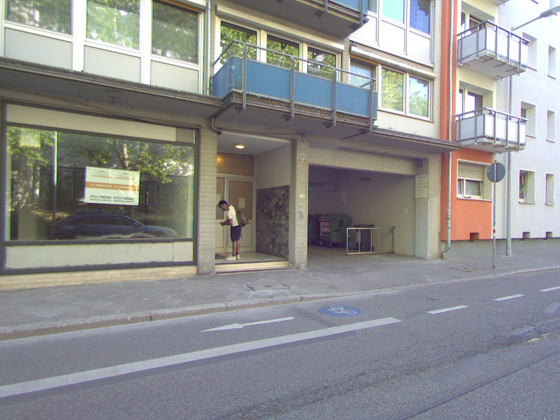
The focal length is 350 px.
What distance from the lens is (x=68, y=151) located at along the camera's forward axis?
12193 millimetres

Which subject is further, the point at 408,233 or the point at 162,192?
the point at 408,233

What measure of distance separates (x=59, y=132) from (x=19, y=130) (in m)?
0.65

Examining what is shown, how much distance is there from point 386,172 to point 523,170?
6.61 metres

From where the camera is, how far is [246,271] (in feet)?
28.1

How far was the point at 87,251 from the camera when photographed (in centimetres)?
728

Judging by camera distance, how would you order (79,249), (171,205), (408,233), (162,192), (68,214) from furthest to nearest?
(68,214) → (408,233) → (162,192) → (171,205) → (79,249)

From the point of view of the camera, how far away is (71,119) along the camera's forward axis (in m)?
7.15

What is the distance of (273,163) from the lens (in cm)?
1053

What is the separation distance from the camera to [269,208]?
10.8 metres

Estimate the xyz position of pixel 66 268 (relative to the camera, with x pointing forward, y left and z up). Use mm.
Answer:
(7118, 4202, -1110)

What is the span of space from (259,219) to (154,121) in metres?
4.66

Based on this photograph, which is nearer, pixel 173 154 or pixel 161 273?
pixel 161 273

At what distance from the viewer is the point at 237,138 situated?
958 centimetres

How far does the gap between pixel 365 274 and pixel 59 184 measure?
56.6 ft

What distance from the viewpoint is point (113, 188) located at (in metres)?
7.56

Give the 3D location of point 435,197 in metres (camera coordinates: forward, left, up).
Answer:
(12.13, -5.47, 0.43)

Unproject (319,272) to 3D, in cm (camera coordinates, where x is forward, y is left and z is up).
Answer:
(892, -102, -152)

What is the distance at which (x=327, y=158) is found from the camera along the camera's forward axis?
417 inches

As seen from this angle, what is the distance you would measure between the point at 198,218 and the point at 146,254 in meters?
1.33

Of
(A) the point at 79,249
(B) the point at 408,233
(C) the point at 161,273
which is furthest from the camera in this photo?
(B) the point at 408,233

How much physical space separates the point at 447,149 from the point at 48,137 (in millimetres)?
11552

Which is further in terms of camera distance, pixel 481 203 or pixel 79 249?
pixel 481 203
